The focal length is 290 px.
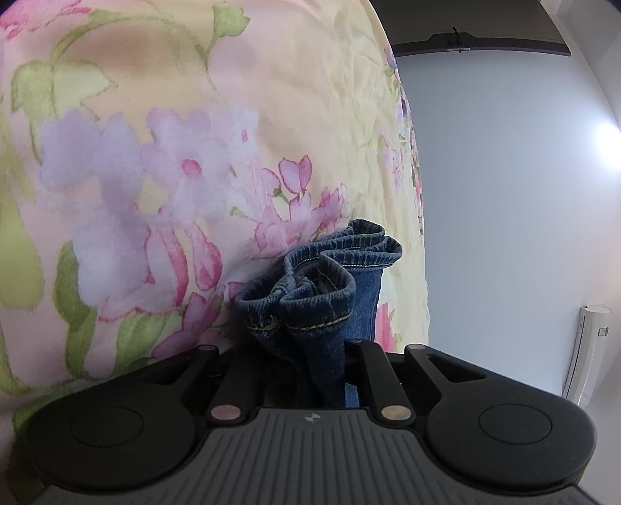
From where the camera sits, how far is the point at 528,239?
1.592 meters

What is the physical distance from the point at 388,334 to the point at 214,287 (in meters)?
0.299

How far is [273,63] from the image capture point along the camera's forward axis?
11.1 centimetres

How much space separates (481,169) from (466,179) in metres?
0.133

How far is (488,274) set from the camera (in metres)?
1.757

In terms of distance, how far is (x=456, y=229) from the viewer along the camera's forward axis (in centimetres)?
179.8

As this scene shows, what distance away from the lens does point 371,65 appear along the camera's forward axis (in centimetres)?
27.2

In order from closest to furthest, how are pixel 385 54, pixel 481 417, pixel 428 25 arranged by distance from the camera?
pixel 481 417 < pixel 385 54 < pixel 428 25

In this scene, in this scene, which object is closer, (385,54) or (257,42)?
(257,42)

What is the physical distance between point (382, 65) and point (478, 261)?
71.23 inches

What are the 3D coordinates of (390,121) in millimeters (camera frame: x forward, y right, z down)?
(361, 111, -189)

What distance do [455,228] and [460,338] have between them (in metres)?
0.827

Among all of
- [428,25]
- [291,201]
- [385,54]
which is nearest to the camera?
[291,201]

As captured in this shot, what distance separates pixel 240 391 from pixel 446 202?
6.588 feet

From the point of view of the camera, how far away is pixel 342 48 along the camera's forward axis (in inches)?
7.78

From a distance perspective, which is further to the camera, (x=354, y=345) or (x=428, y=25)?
(x=428, y=25)

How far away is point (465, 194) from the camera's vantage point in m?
1.727

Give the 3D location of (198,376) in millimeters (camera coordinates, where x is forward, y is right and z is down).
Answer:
(73, -32, 34)

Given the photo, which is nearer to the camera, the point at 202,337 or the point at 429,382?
the point at 429,382

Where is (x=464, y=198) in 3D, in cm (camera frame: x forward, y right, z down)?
(174.0, 104.0, -39.9)

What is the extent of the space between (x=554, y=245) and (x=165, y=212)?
7.515ft

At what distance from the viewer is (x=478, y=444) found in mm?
43

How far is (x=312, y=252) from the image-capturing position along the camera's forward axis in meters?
0.143
